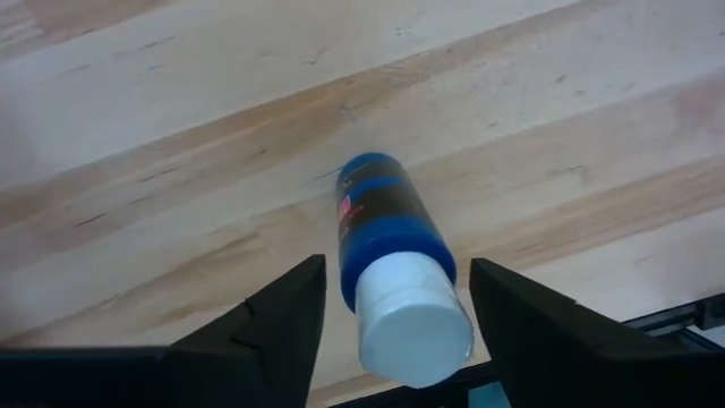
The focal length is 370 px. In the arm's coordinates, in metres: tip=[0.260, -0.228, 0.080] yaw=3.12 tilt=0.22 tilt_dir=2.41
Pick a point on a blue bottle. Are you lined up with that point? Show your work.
Blue bottle: pixel (387, 243)
Going straight down, the gripper lands at: (399, 270)
Error right in the image: about -0.004 m
Error up in the image: about 0.013 m
Image right, in the arm's axes = (cos(yaw), sin(yaw)) = (cos(3.12), sin(3.12)) = (-1.000, 0.022)
Image up, in the arm's axes = (-sin(yaw), cos(yaw)) = (-0.022, -1.000)
Move = error right * image right + error up * image up = -0.004 * (-1.000, 0.022) + 0.013 * (-0.022, -1.000) = (0.004, -0.013) m
New position = tip + move = (0.260, -0.228) + (0.004, -0.013) = (0.264, -0.241) m
Distance to move = sqrt(0.004^2 + (-0.013)^2) = 0.014 m
Lined up (within 0.02 m)? 0.014 < 0.02, so yes
